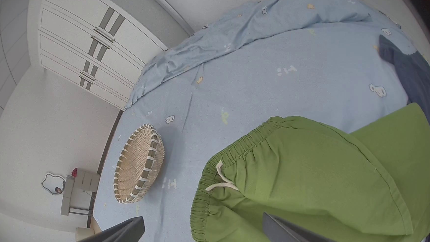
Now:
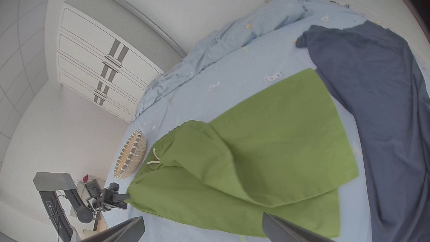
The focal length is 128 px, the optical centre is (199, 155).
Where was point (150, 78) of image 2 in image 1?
[149, 55]
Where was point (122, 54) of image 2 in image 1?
[116, 25]
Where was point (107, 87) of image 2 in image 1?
[95, 67]
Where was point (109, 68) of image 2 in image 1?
[99, 44]
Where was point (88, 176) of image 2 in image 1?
[77, 170]
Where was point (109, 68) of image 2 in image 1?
[98, 44]
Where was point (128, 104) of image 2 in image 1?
[120, 88]
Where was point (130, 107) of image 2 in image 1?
[122, 91]
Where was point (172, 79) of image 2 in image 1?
[190, 53]
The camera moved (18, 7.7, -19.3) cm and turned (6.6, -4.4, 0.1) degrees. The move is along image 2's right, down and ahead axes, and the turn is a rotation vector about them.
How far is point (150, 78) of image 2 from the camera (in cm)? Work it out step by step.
Same point in image 1: (149, 55)
Lens distortion: too large to triangulate
Depth by eye ≈ 131.6 cm
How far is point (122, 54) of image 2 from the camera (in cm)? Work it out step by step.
Same point in image 1: (116, 25)
Lens distortion: too large to triangulate
Depth by eye ≈ 101.0 cm
